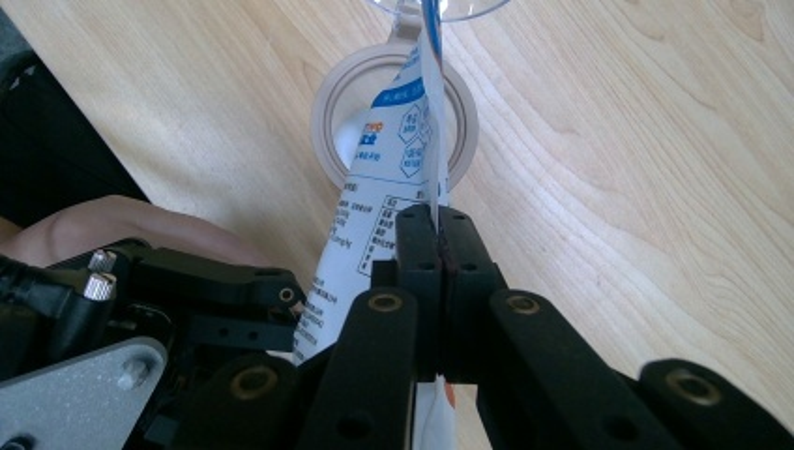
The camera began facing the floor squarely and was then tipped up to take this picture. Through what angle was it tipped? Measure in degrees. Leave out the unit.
4

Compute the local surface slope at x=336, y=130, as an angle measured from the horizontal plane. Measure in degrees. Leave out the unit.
18

